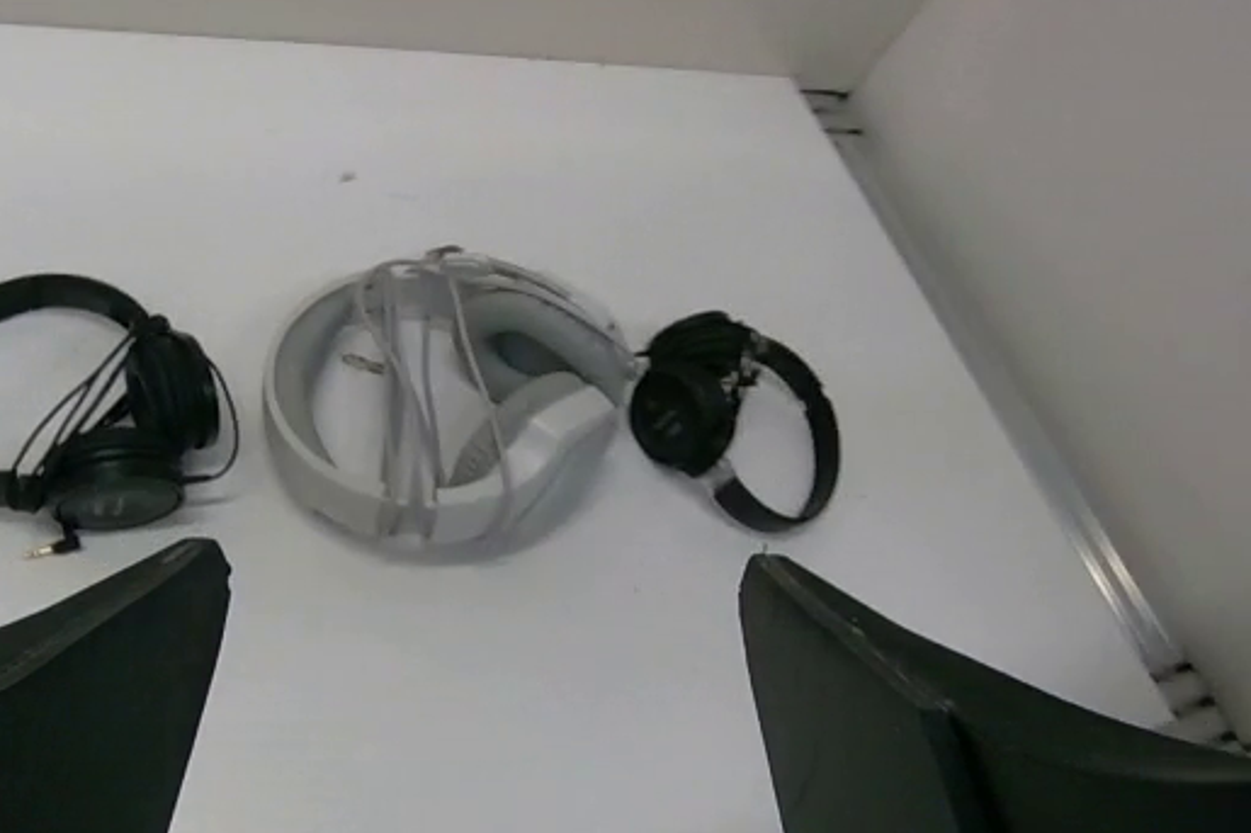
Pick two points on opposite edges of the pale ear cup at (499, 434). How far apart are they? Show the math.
Physical size ≈ 9.8 cm
Edges: (449, 479), (569, 372)
Size in the image = √((569 − 449)² + (479 − 372)²) = 161 px
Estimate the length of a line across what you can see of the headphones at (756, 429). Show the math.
Physical size ≈ 17.5 cm
Edges: (647, 350), (834, 486)
Size in the image = √((834 − 647)² + (486 − 350)²) = 231 px
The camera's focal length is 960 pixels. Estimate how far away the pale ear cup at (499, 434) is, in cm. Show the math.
Distance from the camera = focal length × physical size / size in the image = 960 × 9.8 / 161 = 58.4 cm
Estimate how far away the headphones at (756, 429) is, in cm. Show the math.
Distance from the camera = focal length × physical size / size in the image = 960 × 17.5 / 231 = 72.7 cm
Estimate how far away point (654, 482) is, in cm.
66.4
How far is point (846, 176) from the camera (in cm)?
93.8
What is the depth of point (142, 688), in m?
0.12
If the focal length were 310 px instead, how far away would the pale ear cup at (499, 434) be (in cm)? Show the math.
Distance from the camera = focal length × physical size / size in the image = 310 × 9.8 / 161 = 18.9 cm
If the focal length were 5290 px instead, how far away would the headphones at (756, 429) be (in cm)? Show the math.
Distance from the camera = focal length × physical size / size in the image = 5290 × 17.5 / 231 = 400.8 cm
